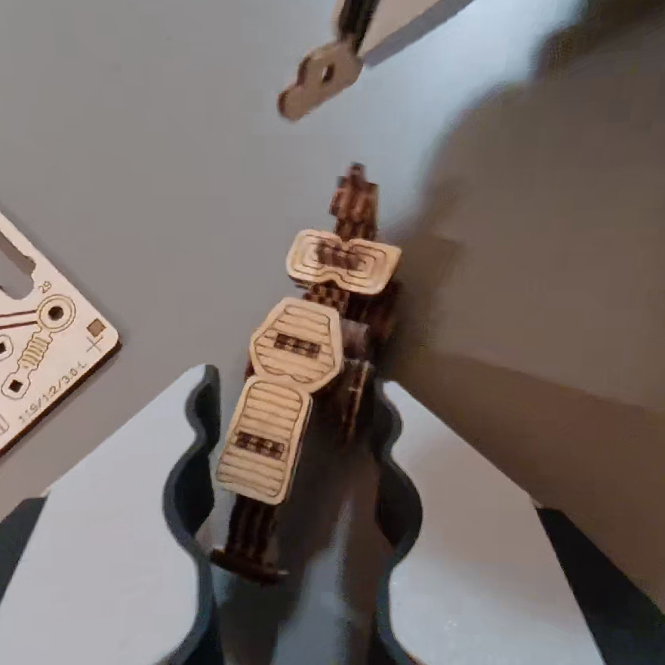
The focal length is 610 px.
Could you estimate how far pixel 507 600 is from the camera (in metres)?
0.07

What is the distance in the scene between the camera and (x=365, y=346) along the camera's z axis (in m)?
0.14

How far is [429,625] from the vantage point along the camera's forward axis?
7.0cm

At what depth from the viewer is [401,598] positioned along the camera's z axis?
74 mm

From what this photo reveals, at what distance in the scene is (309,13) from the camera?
212 millimetres

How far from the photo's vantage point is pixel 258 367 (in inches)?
4.82

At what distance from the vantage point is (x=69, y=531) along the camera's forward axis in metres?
0.08

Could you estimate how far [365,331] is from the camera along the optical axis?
0.14 m

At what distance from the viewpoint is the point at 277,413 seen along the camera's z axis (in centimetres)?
11.7
